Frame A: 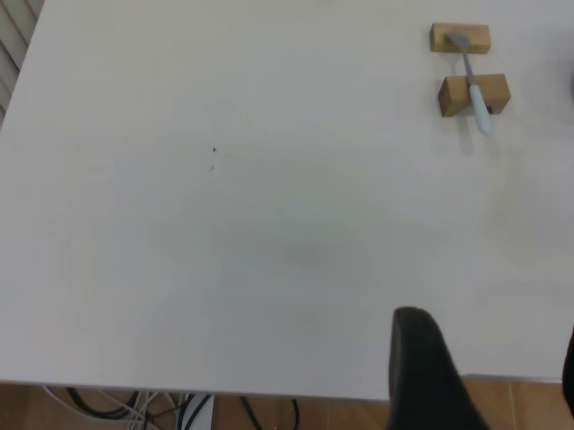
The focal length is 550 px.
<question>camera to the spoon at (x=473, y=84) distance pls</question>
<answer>53.6 centimeters.</answer>
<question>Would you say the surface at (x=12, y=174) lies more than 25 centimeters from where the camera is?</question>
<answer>Yes.</answer>
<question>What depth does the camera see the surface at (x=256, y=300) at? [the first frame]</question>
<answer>49.0 centimeters.</answer>
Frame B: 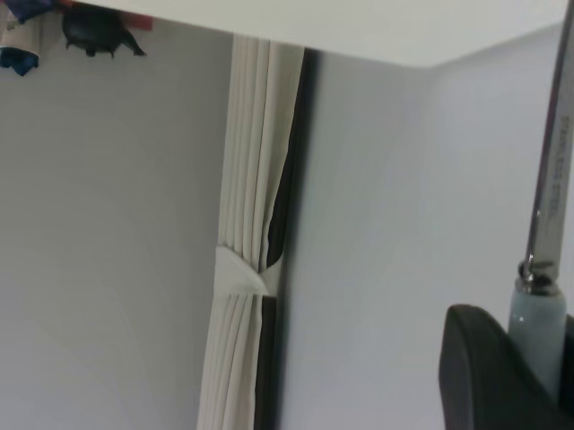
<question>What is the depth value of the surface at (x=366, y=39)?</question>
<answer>59.5 centimeters.</answer>
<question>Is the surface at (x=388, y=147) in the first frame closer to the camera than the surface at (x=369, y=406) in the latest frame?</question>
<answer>Yes.</answer>
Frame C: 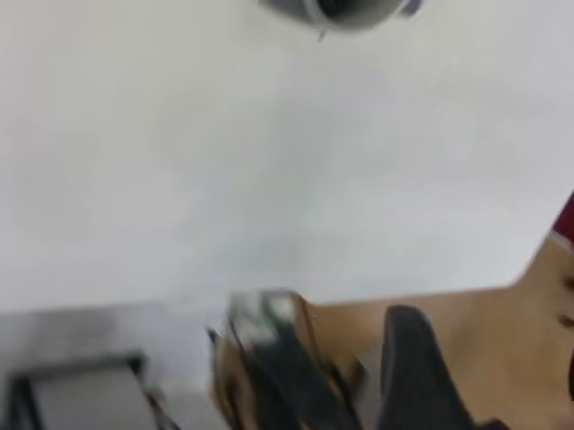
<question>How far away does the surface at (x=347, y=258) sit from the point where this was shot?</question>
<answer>60.3 centimeters.</answer>
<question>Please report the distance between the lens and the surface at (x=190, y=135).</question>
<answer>41.9 centimeters.</answer>
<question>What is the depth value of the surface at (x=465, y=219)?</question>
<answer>67.7 centimeters.</answer>
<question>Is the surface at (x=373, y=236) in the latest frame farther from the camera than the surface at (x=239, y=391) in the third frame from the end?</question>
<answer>Yes.</answer>
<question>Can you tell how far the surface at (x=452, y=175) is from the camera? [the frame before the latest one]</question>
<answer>65.1 centimeters.</answer>
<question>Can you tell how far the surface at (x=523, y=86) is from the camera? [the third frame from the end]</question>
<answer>59.8 centimeters.</answer>
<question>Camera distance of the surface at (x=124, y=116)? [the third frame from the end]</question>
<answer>57.6 centimeters.</answer>
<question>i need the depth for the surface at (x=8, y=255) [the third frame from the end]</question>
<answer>50.7 centimeters.</answer>
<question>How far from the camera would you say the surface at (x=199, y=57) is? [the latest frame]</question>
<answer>38.7 centimeters.</answer>
